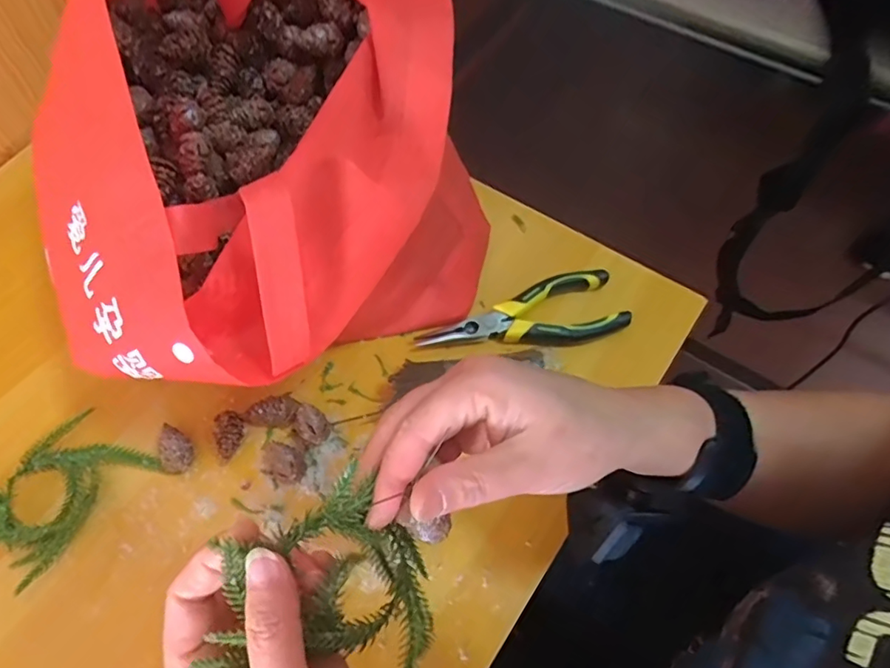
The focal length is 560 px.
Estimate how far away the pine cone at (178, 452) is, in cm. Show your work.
Edges: (175, 427), (175, 474)
True size across the view ≈ 3.4 cm
Apparent size = 474 - 427 = 47 px
Depth = focal length · true size / apparent size = 560 · 3.4 / 47 = 40.5 cm
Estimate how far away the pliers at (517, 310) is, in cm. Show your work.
Edges: (414, 342), (631, 313)
True size across the view ≈ 16.9 cm
Apparent size = √((631 - 414)² + (342 - 313)²) = 219 px
Depth = focal length · true size / apparent size = 560 · 16.9 / 219 = 43.2 cm
